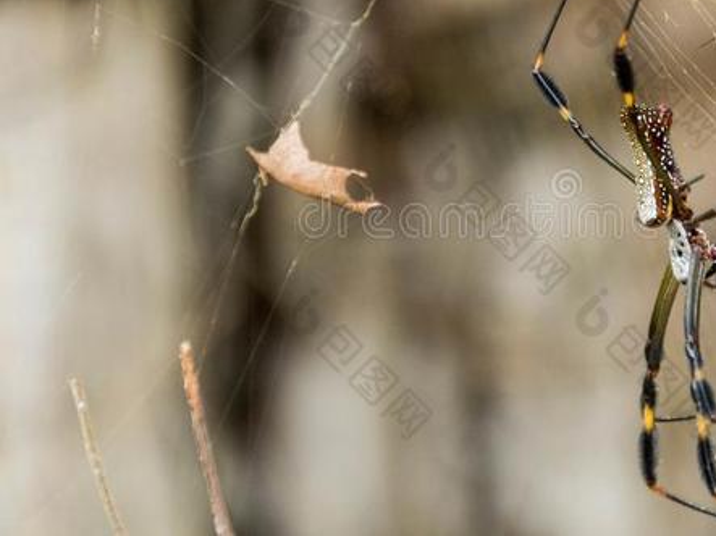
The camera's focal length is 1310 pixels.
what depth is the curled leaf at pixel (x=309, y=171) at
about 24.1 centimeters
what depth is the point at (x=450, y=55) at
about 27.2 centimeters
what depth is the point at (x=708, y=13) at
about 19.3 centimeters
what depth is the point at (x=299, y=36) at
about 27.8 centimeters
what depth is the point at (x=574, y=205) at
about 28.0 centimeters
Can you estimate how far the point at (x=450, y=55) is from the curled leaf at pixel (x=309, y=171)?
about 4.7 centimeters
